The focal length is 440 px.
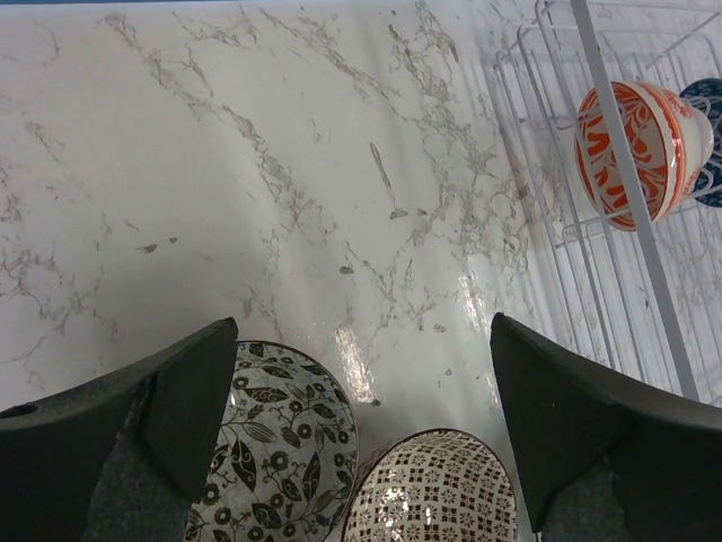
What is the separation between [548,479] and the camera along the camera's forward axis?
10.2 centimetres

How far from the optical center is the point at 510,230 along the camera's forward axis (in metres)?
0.379

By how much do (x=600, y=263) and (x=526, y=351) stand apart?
354 millimetres

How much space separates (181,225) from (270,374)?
107mm

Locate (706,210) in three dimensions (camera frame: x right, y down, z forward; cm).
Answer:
(39.1, -7.2, 50.5)

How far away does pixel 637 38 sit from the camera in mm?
498

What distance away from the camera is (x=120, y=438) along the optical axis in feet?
0.263

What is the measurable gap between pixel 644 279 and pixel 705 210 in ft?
0.488

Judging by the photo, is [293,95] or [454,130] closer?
[293,95]

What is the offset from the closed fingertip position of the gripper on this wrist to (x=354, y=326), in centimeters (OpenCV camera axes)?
(-0.7, 1.9, 15.9)

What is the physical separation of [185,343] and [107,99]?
0.219 m

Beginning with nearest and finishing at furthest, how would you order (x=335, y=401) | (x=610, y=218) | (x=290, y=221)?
(x=335, y=401), (x=290, y=221), (x=610, y=218)

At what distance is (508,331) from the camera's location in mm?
130

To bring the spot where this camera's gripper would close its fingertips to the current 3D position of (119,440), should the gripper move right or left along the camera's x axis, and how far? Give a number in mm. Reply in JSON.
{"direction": "left", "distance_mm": 44}

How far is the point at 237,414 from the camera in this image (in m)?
0.260

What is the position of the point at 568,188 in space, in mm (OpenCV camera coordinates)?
(186, -79, 409)

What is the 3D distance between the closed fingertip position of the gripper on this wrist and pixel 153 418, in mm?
73

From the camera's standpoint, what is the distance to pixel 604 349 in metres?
0.405

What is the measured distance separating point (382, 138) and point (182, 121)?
0.143 metres

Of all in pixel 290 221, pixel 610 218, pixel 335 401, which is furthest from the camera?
pixel 610 218

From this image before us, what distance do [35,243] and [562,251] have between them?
394 millimetres

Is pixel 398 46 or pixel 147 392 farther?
pixel 398 46

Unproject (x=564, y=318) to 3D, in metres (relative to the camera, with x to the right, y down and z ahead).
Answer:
(0.175, 0.041, 0.391)

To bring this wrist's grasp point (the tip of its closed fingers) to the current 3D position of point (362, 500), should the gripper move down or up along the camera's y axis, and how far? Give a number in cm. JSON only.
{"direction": "down", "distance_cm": 10.1}

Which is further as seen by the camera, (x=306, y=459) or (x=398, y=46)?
(x=398, y=46)

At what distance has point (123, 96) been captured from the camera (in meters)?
0.268

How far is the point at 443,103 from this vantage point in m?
0.369
